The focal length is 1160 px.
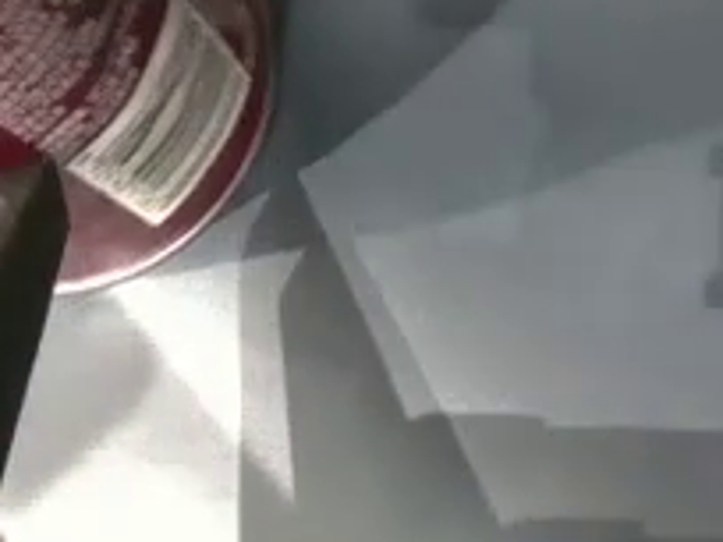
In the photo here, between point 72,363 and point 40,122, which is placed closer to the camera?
point 40,122

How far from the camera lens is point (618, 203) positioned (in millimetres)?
176

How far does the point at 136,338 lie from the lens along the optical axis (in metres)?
0.19

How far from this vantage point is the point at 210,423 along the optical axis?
18.2 centimetres

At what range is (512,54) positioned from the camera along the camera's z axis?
0.18m

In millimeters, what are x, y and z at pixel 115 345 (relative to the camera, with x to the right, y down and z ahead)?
(-39, 12, 188)

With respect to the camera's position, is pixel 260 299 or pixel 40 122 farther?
pixel 260 299

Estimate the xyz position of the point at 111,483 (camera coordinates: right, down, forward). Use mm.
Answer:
(-38, 33, 184)

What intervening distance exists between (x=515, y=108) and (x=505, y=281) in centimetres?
2.8

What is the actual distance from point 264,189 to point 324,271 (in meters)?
0.02

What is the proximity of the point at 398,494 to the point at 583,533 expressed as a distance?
0.03 metres

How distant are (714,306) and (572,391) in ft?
0.08

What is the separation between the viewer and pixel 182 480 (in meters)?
0.18

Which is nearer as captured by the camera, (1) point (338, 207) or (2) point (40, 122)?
(2) point (40, 122)

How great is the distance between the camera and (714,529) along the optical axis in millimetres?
164

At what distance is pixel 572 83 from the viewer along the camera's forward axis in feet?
0.59

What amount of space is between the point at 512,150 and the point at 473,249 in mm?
17

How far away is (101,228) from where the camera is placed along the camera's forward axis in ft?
0.53

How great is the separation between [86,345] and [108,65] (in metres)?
0.07

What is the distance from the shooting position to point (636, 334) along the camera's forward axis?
6.76 inches

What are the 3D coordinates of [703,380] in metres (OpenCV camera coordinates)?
(0.051, 0.016, 0.168)
